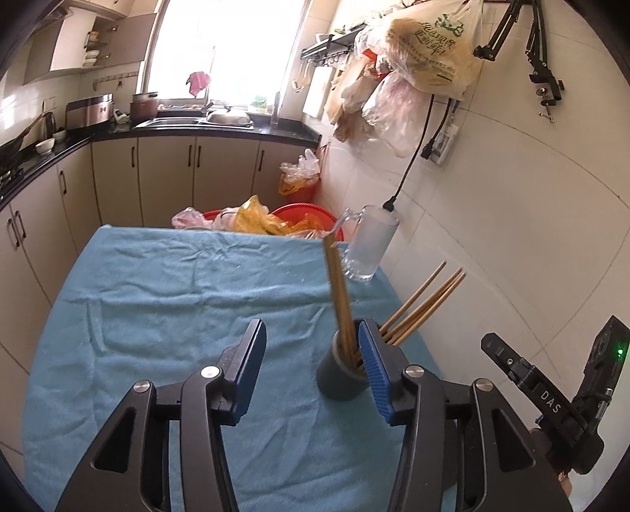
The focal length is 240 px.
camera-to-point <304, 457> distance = 226 millimeters
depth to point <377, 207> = 494 millimeters
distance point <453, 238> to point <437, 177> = 164 millimeters
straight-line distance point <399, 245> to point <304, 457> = 604 millimeters
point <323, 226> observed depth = 950 millimeters
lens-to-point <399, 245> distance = 684 millimeters
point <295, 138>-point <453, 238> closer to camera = point <453, 238>
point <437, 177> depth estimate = 533 millimeters
